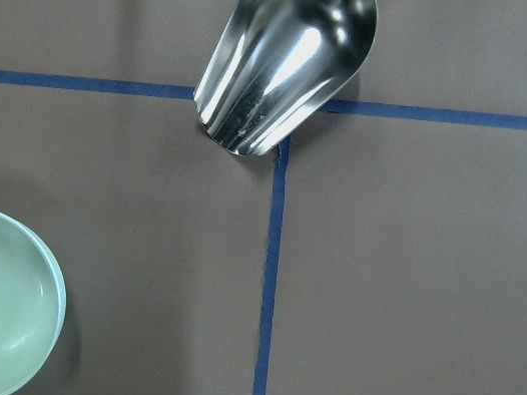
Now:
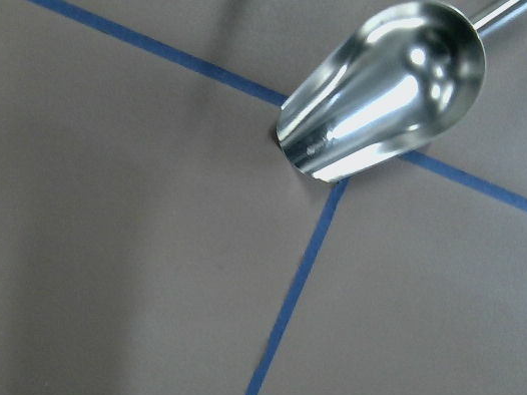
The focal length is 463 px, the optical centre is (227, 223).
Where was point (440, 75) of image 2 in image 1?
[339, 18]
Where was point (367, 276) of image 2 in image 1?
[338, 238]
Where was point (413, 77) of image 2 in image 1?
[313, 28]
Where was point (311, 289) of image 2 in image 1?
[285, 267]
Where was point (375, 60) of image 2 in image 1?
[269, 21]
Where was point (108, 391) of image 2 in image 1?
out of view
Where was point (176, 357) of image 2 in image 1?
[172, 372]
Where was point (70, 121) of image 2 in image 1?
[11, 174]
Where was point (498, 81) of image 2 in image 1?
[409, 7]
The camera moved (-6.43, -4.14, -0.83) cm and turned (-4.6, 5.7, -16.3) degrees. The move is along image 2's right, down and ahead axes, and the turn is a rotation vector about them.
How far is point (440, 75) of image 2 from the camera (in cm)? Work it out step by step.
Match in image 1: (339, 18)
Lens distortion: small
Without the rotation = (339, 18) rotated by (4.6, -5.7, 16.3) degrees = (353, 13)
Shift in x = 353 - 440 = -87 px
Pixels from centre = 353 - 227 = 126 px
Depth = (focal length * move right - pixels from centre * move ahead) / shift = (463 * (-6.43) - 126 * (-0.83)) / (-87) = (-2977.09 - (-104.58)) / (-87) = -2872.51 / (-87) = 33.0 cm
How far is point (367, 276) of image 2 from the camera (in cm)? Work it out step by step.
Match in image 1: (338, 238)
Lens distortion: small
Without the rotation = (338, 238) rotated by (4.6, -5.7, 16.3) degrees = (287, 225)
Shift in x = 287 - 367 = -80 px
Pixels from centre = 287 - 227 = 60 px
Depth = (focal length * move right - pixels from centre * move ahead) / shift = (463 * (-6.43) - 60 * (-0.83)) / (-80) = (-2977.09 - (-49.8)) / (-80) = -2927.29 / (-80) = 36.6 cm
